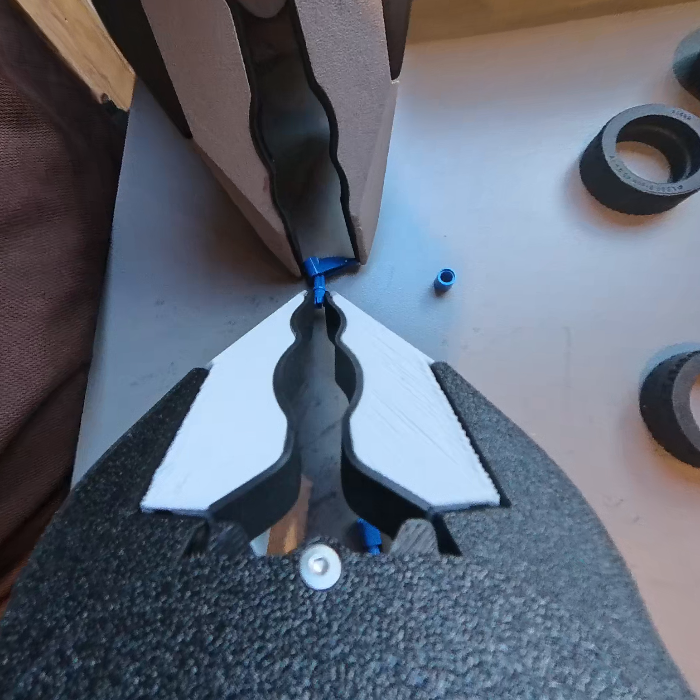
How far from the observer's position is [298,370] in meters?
0.148

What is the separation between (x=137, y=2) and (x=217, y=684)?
15.6 centimetres

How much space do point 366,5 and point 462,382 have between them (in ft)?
0.363

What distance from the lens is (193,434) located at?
0.248ft

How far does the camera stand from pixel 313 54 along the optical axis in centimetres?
10.6

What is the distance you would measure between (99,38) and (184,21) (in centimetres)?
81.5

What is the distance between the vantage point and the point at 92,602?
0.164 ft

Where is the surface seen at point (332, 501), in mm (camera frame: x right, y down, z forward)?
(-7, 58, 142)

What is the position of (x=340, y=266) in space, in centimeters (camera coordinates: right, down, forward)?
(-0.5, -3.6, 15.6)

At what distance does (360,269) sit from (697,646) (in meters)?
0.171

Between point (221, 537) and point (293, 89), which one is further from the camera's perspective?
point (293, 89)

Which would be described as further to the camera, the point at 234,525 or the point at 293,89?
the point at 293,89

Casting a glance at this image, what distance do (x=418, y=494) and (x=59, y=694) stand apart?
0.177 ft

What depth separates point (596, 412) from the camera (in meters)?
0.145

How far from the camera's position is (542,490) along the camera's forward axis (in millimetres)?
70

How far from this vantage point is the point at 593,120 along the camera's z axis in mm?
168

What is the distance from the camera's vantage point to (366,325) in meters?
0.114

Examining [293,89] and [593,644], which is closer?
[593,644]

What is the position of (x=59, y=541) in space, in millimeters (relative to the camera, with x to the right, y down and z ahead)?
(-47, 30, 56)

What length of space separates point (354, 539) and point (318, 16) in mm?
172

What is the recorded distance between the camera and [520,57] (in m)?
0.176
